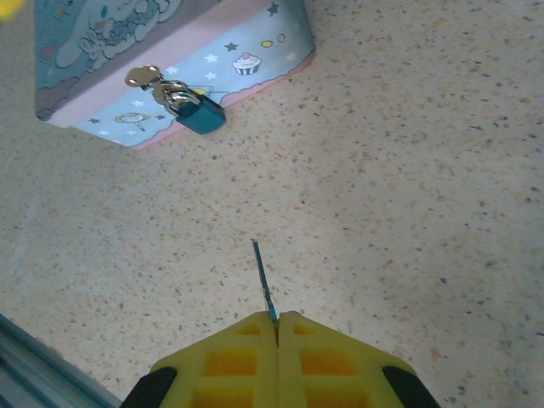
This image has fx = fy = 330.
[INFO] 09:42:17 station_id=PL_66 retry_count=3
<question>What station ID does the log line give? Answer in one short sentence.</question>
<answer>The station ID in the log line is PL_66.</answer>
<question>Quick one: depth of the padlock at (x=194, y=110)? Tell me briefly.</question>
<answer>Roughly 8.5 inches.</answer>
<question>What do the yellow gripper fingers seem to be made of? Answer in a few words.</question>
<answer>Plastic, by the look of it</answer>
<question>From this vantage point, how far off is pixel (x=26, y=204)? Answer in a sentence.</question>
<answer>Pixel (x=26, y=204) sits about 13.6 inches away.</answer>
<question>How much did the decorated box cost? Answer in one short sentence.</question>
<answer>The photo doesn't show what the box cost.</answer>
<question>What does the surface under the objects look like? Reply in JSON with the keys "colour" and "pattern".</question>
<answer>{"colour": "beige", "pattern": "speckled"}</answer>
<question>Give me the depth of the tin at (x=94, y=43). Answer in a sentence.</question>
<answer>I'd say 7.6 inches.</answer>
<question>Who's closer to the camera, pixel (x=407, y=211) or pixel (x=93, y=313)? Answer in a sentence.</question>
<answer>Pixel (x=407, y=211) is nearer the lens.</answer>
